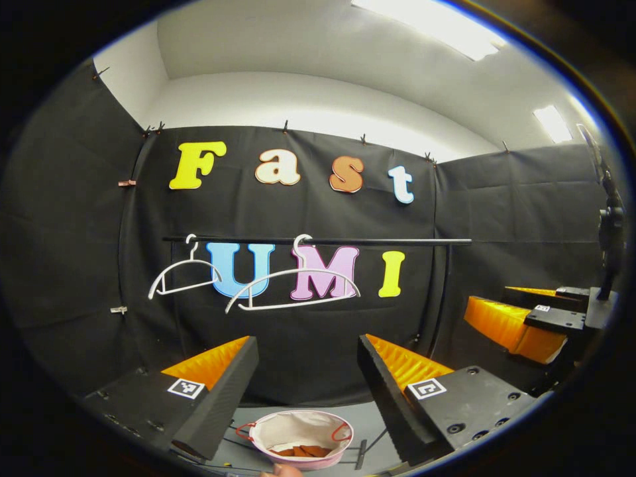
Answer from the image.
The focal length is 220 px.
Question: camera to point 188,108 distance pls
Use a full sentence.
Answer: Looking through the camera, point 188,108 is about 125.2cm away.

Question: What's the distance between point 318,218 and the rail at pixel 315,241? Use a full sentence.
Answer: Point 318,218 and the rail at pixel 315,241 sit about 59.5cm from each other.

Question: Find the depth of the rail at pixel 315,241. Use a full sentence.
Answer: The rail at pixel 315,241 sits 52.3cm from the camera.

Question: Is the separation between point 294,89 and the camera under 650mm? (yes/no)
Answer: No

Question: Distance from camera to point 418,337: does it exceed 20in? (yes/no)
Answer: Yes

